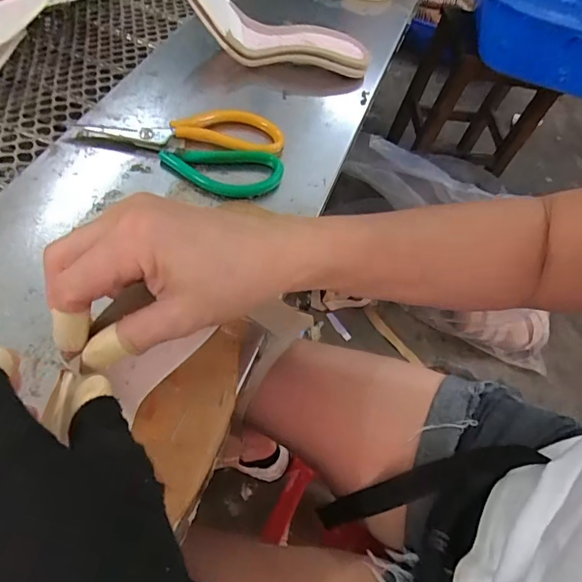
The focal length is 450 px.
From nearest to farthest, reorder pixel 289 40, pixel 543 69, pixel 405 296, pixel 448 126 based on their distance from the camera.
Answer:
1. pixel 405 296
2. pixel 289 40
3. pixel 543 69
4. pixel 448 126

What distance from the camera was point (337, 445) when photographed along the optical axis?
0.433 m

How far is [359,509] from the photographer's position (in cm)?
43.2

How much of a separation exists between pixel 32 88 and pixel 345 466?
1.580 ft

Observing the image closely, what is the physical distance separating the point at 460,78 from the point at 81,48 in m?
0.979

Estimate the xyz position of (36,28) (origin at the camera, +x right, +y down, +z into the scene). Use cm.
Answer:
(-28.1, -29.0, 48.6)

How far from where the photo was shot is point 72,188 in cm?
36.0

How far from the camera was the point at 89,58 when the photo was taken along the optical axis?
47.0 centimetres

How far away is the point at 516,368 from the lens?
120.7 centimetres

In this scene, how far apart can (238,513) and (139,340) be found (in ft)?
2.626

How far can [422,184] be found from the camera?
0.946 m

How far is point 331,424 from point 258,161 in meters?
0.254

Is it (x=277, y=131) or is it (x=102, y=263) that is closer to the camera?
(x=102, y=263)

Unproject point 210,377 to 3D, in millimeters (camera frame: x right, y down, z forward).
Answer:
(-53, 57, 298)

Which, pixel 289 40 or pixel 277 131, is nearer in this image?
pixel 277 131

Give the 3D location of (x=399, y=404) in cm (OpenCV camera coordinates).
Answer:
(10.2, 10.7, 43.3)

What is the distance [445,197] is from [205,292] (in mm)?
854

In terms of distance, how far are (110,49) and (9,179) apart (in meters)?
0.210

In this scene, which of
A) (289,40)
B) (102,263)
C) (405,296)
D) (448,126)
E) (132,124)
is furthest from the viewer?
(448,126)

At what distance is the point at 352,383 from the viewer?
1.445 ft

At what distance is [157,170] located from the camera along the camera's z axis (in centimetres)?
38.2

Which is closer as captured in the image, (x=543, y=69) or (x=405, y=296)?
(x=405, y=296)

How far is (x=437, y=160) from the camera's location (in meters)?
1.347
